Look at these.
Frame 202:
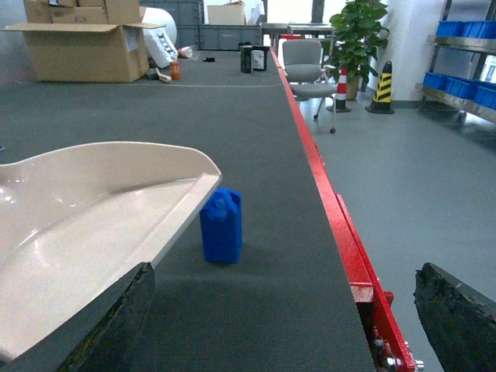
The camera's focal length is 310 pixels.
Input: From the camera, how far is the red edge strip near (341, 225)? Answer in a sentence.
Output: The estimated depth of the red edge strip near (341, 225) from the camera is 19.3 inches.
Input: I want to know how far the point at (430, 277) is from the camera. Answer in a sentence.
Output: The point at (430, 277) lies at roughly 3.8 inches from the camera.
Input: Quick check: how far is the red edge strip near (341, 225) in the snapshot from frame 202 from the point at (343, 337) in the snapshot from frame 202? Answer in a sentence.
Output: The distance separating the red edge strip near (341, 225) in the snapshot from frame 202 and the point at (343, 337) in the snapshot from frame 202 is roughly 8.1 inches.
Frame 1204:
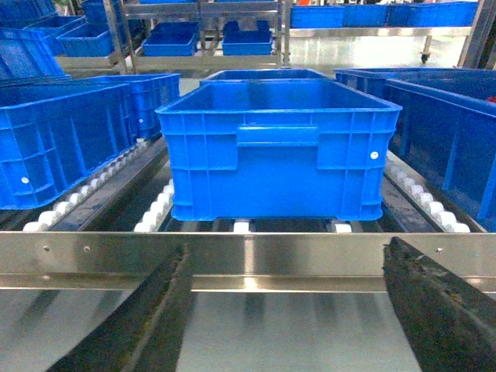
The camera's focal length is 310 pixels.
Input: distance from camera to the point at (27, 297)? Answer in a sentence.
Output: The z-distance from the camera to the point at (27, 297) is 30.0 inches.
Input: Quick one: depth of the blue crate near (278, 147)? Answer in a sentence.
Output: The camera is separated from the blue crate near (278, 147) by 16.2 inches.
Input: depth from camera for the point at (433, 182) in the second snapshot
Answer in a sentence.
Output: From the look of it, the point at (433, 182) in the second snapshot is 22.9 inches from the camera.
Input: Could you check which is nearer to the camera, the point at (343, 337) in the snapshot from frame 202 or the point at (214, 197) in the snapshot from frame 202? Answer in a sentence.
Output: The point at (343, 337) in the snapshot from frame 202 and the point at (214, 197) in the snapshot from frame 202 differ in depth, and the closer of them is the point at (343, 337) in the snapshot from frame 202.
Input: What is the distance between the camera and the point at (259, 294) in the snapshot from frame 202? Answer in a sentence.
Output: Seen from the camera, the point at (259, 294) in the snapshot from frame 202 lies at a depth of 14.3 inches.
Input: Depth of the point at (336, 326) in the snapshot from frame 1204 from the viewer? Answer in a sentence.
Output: Measured from the camera, the point at (336, 326) in the snapshot from frame 1204 is 27.8 inches away.
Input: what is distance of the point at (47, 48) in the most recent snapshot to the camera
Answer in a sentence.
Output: The distance between the lens and the point at (47, 48) in the most recent snapshot is 46.8 inches.
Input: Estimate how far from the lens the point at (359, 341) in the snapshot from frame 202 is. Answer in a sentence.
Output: The point at (359, 341) in the snapshot from frame 202 lies at roughly 12.1 inches from the camera.
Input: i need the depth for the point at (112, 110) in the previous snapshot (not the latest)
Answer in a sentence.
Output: The distance from the camera to the point at (112, 110) in the previous snapshot (not the latest) comes out to 42.4 inches.
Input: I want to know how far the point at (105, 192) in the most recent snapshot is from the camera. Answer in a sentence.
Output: Relative to the camera, the point at (105, 192) in the most recent snapshot sits at a depth of 21.1 inches.
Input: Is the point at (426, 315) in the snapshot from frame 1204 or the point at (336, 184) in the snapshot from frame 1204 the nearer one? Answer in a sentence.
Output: Out of the point at (426, 315) in the snapshot from frame 1204 and the point at (336, 184) in the snapshot from frame 1204, closest to the camera is the point at (426, 315) in the snapshot from frame 1204.
